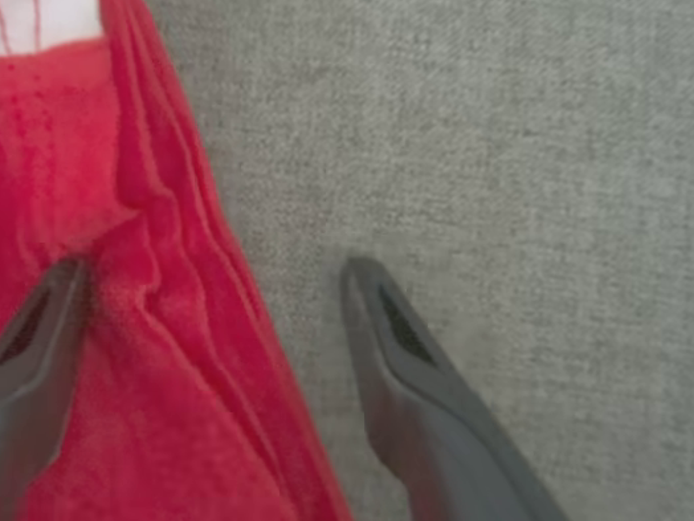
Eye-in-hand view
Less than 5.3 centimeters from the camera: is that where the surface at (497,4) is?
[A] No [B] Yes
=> [A] No
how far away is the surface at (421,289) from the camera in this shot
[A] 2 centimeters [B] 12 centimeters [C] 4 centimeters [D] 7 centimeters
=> [B] 12 centimeters
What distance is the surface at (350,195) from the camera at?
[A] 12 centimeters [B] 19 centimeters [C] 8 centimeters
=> [A] 12 centimeters
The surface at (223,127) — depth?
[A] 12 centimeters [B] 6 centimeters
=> [A] 12 centimeters
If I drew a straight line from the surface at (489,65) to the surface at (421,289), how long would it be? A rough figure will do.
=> 4 centimeters.
